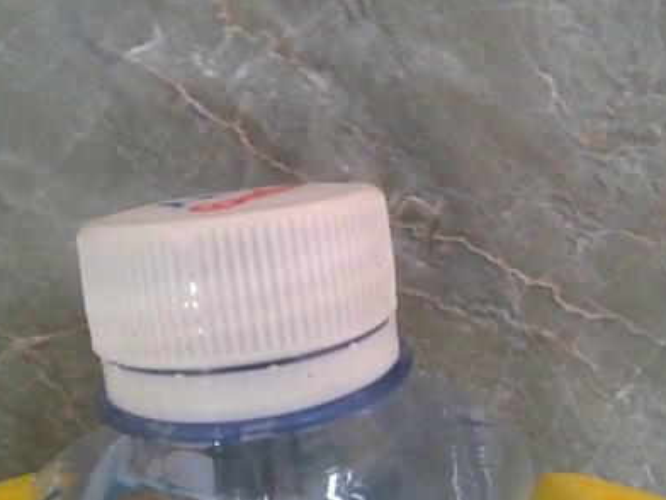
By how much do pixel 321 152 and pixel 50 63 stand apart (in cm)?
4.0

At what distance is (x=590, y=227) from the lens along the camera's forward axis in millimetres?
108

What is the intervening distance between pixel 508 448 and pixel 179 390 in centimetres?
5.9

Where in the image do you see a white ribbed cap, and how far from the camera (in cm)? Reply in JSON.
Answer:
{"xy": [243, 293], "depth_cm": 6.9}

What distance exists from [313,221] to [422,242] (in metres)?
0.035

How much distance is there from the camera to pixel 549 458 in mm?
112

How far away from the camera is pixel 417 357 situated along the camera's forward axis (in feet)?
0.345

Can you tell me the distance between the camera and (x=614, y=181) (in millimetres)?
107

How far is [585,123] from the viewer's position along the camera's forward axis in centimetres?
10.5

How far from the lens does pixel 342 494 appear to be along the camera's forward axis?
0.243ft

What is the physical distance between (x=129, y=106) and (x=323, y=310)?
1.73 inches

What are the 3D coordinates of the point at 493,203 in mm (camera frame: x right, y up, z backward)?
(25, 7, -104)

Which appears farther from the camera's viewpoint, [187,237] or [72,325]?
[72,325]

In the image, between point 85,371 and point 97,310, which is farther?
point 85,371

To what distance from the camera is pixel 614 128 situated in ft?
0.349

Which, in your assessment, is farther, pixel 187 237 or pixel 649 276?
pixel 649 276

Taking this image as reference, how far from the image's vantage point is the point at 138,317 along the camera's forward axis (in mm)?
70

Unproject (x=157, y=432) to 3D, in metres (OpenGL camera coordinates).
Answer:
(-0.019, -0.020, -0.072)
